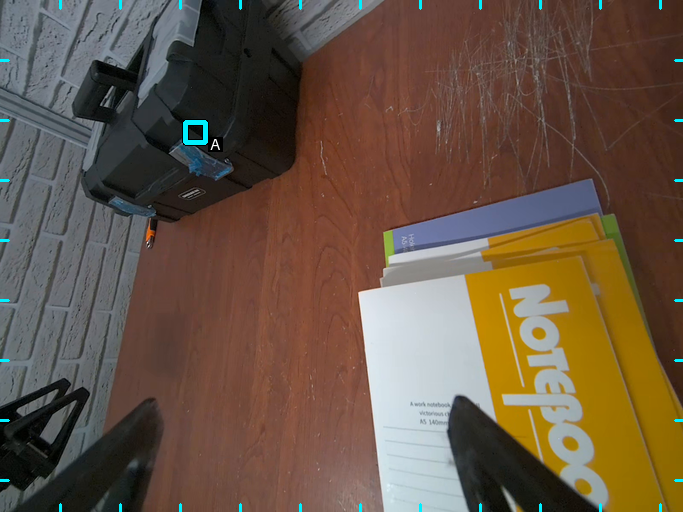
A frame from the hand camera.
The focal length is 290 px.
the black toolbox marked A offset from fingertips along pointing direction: 28.2 cm.
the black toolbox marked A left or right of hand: Left.
